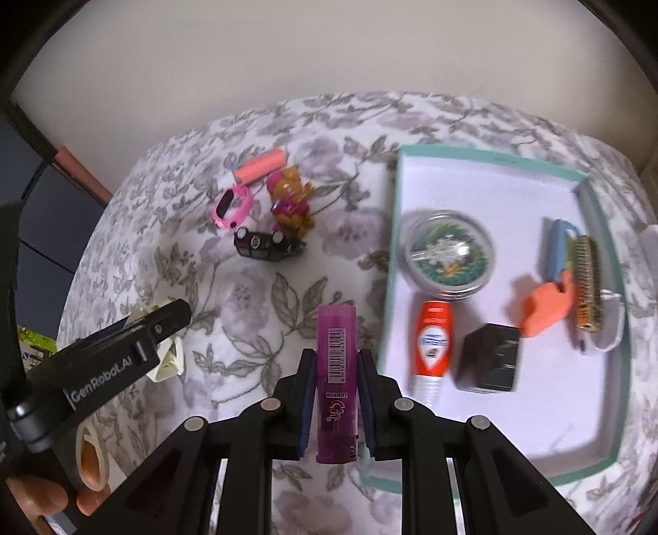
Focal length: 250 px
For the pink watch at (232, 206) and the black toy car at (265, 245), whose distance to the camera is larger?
The pink watch.
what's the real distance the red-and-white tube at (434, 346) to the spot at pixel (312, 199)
0.194 m.
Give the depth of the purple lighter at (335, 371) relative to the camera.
0.116 m.
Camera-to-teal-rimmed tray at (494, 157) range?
0.197 m.
